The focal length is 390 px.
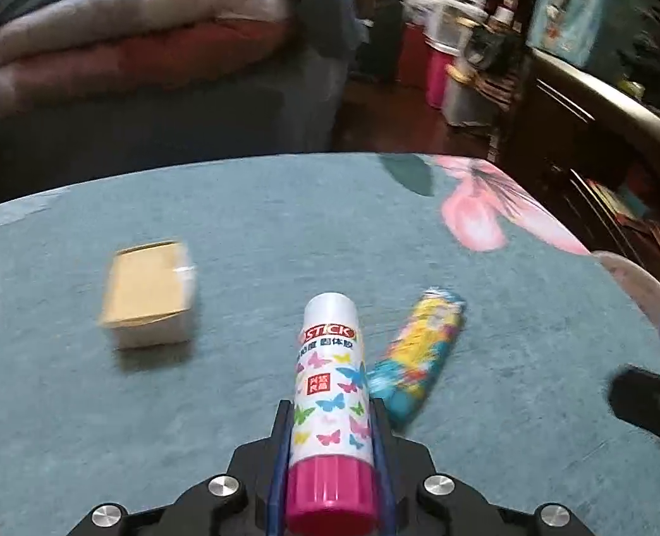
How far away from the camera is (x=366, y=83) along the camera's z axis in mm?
2474

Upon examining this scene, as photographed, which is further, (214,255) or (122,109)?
(122,109)

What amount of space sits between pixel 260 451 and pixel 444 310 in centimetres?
12.0

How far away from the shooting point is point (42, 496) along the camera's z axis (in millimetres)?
96

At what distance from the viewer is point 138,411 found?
132mm

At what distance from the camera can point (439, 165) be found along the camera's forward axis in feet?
1.11

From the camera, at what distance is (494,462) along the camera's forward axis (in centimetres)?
13.2

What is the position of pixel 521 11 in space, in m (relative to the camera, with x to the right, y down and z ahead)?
(0.793, -1.110, 1.223)

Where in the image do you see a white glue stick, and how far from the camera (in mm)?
(330, 390), 103 mm

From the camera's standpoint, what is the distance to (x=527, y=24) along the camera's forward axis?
1.19 metres

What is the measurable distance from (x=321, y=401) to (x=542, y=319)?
0.16 m

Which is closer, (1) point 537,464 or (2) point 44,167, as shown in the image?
(1) point 537,464

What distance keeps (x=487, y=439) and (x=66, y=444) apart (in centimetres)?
17.3

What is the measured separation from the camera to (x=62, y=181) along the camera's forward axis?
50.6 cm

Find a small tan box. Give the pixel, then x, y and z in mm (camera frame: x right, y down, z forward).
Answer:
(147, 292), at (-79, 9, 156)

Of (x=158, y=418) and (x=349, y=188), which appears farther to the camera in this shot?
(x=349, y=188)

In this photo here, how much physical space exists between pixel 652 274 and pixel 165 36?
900 mm

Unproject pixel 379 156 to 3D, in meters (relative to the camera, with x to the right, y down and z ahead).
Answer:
(0.043, -0.099, 0.330)

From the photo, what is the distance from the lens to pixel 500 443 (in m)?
0.14
